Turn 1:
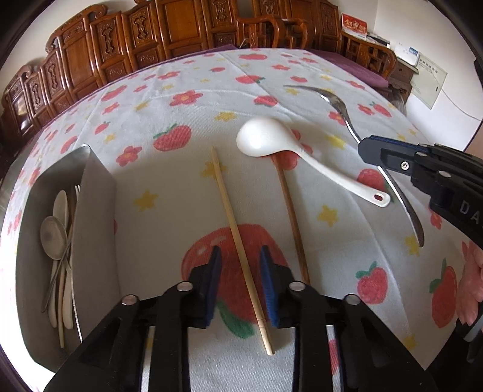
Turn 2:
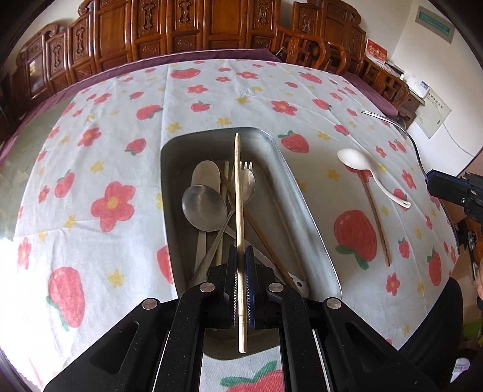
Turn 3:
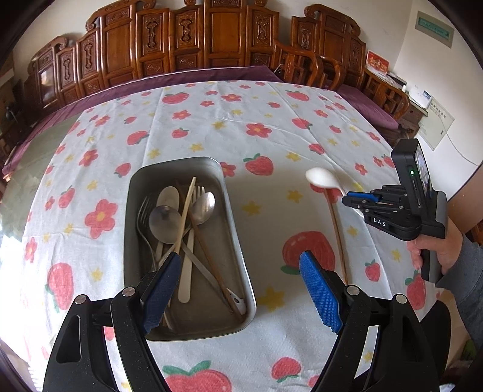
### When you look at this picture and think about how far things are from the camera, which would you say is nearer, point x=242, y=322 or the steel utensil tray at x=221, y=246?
point x=242, y=322

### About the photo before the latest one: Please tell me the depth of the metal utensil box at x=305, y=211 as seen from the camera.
0.160 metres

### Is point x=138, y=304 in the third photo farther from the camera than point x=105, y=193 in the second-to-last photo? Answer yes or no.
no

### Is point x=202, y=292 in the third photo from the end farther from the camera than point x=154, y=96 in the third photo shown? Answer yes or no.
no

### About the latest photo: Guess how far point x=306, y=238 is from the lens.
0.245 metres

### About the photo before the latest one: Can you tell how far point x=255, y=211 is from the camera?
0.209 metres

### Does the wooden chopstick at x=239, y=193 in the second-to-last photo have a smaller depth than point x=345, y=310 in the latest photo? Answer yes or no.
no

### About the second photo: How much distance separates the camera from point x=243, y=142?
0.208 metres

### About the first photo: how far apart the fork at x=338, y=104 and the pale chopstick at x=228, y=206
0.121 metres

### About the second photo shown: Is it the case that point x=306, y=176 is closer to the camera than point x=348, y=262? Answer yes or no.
no

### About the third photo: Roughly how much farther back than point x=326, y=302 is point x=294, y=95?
0.435 metres

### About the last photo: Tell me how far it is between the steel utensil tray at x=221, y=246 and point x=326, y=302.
0.167 metres

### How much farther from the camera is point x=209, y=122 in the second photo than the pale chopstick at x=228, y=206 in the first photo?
0.125 metres

